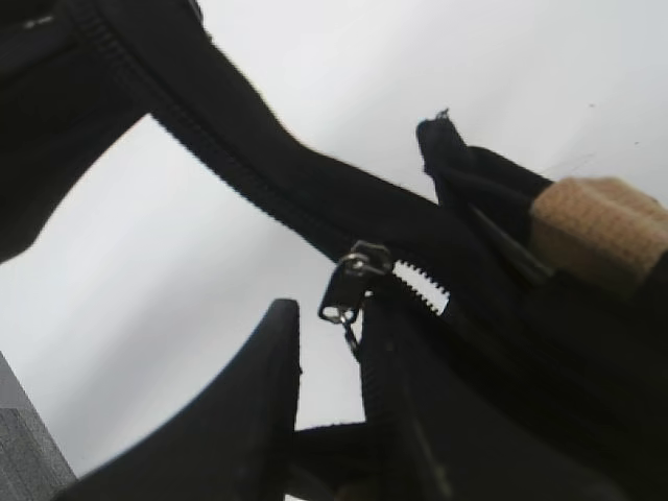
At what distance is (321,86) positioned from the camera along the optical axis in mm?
363

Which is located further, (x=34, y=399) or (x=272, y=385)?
(x=34, y=399)

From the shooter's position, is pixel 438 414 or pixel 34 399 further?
pixel 34 399

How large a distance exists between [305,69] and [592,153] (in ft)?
0.664

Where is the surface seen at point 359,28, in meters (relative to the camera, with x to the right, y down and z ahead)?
(0.016, -0.143, 0.362)

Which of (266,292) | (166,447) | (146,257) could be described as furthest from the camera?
(146,257)

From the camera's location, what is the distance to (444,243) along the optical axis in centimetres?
10.4

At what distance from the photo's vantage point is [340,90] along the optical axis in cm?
35.5

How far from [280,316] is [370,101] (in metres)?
0.261

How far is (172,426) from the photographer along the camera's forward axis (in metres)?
0.071

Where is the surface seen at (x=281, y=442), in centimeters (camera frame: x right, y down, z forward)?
(-0.9, 3.6, 8.8)

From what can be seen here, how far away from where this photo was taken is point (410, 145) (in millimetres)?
320

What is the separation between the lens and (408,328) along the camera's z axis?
0.100m

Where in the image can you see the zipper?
(208, 146)

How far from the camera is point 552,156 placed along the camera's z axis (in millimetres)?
282

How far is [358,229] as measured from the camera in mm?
106

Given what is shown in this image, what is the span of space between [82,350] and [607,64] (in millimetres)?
403

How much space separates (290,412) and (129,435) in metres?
0.301
